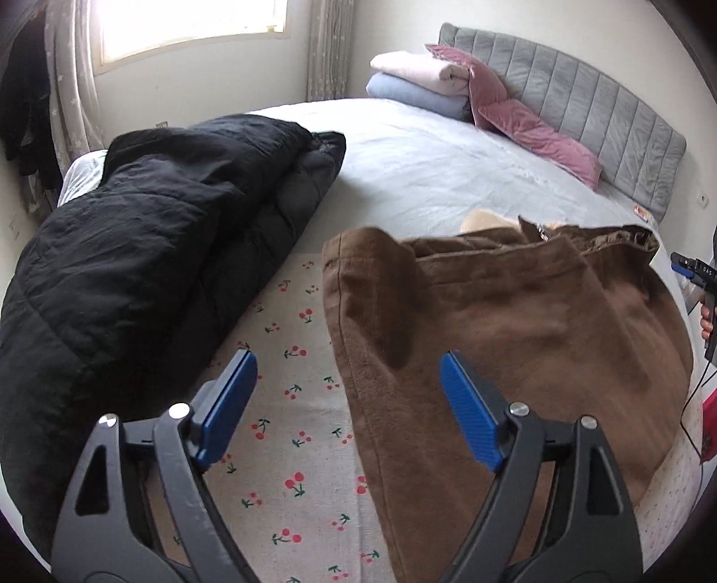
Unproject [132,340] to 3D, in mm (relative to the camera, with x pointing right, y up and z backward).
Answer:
(-135, -36, -130)

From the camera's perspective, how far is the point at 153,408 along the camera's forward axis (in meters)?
0.136

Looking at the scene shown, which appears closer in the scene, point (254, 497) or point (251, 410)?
point (254, 497)

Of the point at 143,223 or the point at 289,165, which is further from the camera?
the point at 289,165

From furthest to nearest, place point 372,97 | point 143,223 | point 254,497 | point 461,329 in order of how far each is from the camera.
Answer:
point 372,97, point 461,329, point 143,223, point 254,497

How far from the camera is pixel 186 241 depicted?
0.174 metres

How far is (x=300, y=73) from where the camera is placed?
1.746 meters

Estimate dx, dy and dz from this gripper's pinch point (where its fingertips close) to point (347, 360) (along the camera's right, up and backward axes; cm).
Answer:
(0.0, -1.6, -4.2)

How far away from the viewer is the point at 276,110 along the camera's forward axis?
923 millimetres

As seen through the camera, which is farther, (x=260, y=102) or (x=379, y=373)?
(x=260, y=102)

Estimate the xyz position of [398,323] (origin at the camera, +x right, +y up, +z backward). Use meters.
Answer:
(0.038, -0.031, -0.206)

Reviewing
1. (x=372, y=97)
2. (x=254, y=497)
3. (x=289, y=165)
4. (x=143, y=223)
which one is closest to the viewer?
(x=254, y=497)

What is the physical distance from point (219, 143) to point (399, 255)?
0.228 meters

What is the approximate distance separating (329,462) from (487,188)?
1.938 feet

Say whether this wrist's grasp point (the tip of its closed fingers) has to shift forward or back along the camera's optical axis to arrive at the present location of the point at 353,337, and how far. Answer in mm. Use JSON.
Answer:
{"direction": "forward", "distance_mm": 50}

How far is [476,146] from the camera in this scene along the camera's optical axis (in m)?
0.792

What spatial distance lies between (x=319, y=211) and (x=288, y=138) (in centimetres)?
11.3

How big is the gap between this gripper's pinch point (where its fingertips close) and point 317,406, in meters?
0.079

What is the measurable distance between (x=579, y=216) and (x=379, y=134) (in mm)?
624

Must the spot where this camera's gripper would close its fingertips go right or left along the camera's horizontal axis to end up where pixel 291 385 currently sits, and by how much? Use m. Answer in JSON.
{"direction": "left", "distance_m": 0.043}

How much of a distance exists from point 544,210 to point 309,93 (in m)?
2.100

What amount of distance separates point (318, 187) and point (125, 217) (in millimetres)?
240

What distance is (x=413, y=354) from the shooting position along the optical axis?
20.0cm

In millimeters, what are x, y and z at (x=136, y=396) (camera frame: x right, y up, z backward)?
(-136, -73, -126)

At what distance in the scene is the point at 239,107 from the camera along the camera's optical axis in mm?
1627

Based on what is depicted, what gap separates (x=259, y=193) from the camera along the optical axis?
253 mm

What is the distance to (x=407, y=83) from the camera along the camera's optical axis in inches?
44.78
